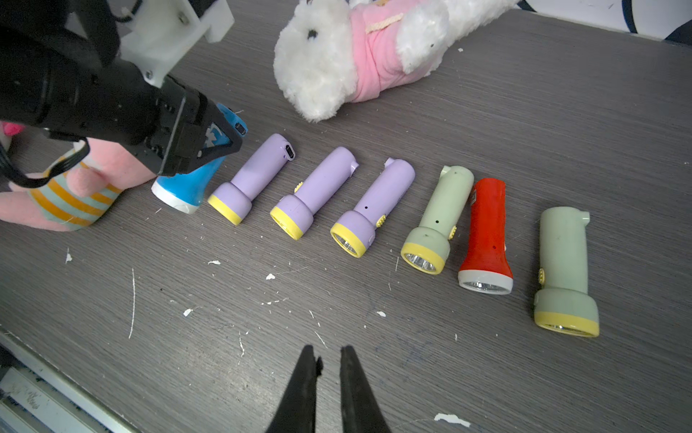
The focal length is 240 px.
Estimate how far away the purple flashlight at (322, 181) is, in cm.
27.5
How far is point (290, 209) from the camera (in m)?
0.271
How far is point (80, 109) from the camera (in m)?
0.147
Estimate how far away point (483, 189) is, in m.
0.271
